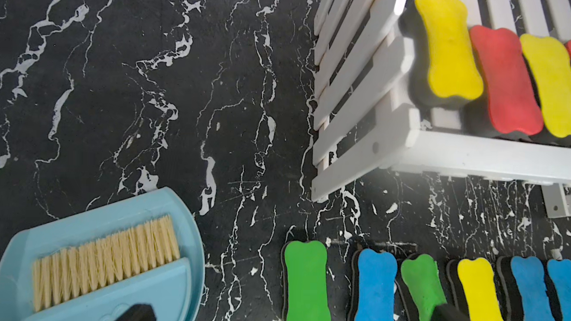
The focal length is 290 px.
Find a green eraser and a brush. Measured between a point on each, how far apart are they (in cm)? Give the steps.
Green eraser: at (307, 316), depth ≈ 24.5 cm
Brush: at (73, 272), depth ≈ 22.8 cm
Difference across the image ≈ 18.8 cm
Depth difference = 24.5 - 22.8 = 1.7 cm
Straight-line distance = sqrt(difference across the image^2 + depth difference^2) = sqrt(18.8^2 + 1.7^2) = 18.9 cm
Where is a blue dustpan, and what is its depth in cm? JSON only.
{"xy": [13, 314], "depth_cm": 21.4}
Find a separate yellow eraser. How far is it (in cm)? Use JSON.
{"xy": [567, 119], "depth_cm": 17.6}
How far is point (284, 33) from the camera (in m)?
0.340
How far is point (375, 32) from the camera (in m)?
0.181
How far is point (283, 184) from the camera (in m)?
0.291
